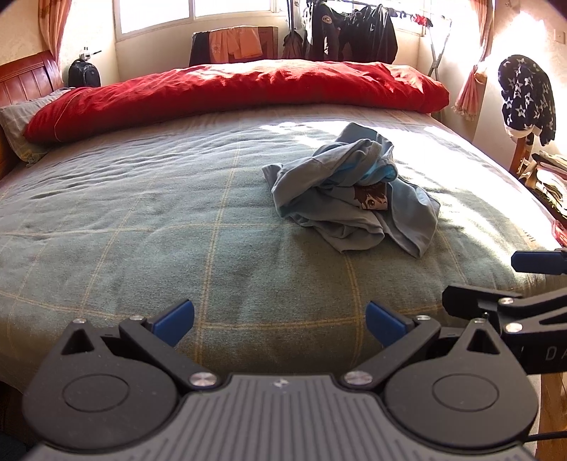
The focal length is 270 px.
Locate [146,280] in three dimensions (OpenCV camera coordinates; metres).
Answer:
(-0.155, 0.047, 0.277)

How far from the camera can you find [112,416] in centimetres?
4.1

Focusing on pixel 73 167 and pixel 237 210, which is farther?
pixel 73 167

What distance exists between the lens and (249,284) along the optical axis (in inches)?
10.98

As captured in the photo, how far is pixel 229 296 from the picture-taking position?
267 mm

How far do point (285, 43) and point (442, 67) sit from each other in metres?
1.475

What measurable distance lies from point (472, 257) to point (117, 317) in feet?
1.495

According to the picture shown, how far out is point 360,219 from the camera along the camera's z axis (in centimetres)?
30.1

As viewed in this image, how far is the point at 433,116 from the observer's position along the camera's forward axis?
1.926 metres

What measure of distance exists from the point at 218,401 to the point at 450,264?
1.122ft

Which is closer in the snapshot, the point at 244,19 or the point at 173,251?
the point at 173,251

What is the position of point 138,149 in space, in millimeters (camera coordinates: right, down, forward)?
(-382, -241, 605)

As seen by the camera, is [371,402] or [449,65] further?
[449,65]

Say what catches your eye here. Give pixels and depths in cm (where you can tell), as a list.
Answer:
- grey pillow (17, 124)
- navy star-patterned garment (526, 95)
- rumpled red duvet (230, 92): 76.6 cm
- wide bed (141, 220): 36.3 cm
- black backpack (83, 72): 117.0 cm

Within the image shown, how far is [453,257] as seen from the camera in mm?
304

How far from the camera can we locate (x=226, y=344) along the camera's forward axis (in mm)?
233

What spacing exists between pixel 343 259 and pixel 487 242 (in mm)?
253

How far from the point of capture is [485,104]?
1.324 metres
